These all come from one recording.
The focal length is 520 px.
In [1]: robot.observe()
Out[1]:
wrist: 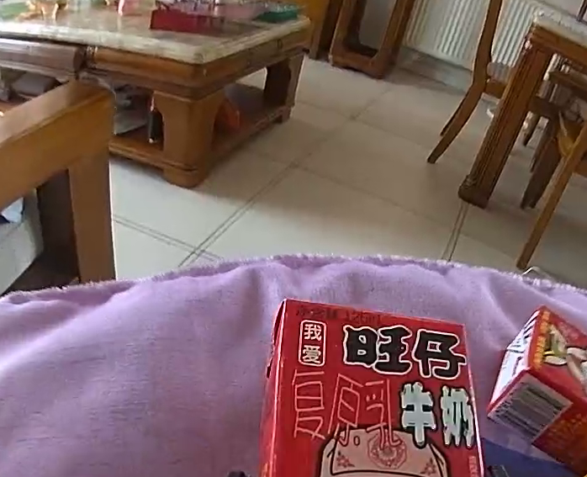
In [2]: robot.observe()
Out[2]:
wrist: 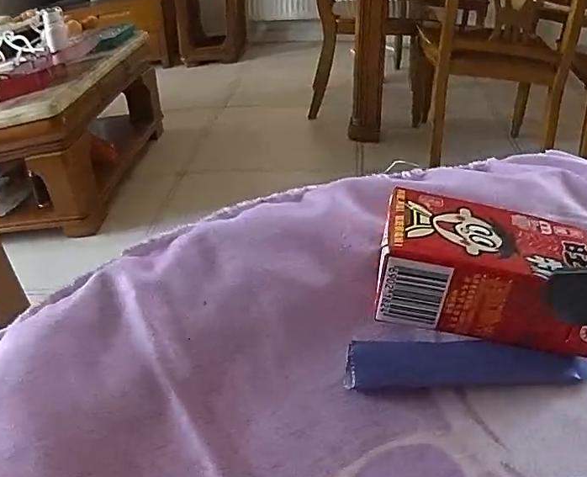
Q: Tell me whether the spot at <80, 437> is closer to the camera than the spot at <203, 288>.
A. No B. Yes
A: B.
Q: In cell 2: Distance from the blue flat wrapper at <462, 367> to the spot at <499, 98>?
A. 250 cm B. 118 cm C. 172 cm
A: A.
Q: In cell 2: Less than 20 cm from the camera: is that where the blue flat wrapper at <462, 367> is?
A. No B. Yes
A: B.
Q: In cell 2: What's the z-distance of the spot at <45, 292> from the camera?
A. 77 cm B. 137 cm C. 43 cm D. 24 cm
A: B.
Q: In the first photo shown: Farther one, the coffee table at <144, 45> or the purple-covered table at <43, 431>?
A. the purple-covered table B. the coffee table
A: B.
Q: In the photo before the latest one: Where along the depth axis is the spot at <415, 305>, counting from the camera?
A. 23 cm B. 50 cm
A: A.
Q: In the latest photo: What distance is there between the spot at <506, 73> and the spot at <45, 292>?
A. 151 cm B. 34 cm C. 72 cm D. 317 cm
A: A.
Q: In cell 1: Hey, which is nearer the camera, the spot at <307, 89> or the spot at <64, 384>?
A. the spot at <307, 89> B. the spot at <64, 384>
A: B.
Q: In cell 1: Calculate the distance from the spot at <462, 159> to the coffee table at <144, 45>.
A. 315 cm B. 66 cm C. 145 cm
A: C.
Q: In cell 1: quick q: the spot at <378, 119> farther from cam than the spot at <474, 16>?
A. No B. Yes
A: A.
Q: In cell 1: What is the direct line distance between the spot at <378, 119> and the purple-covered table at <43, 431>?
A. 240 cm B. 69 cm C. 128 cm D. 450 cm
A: A.
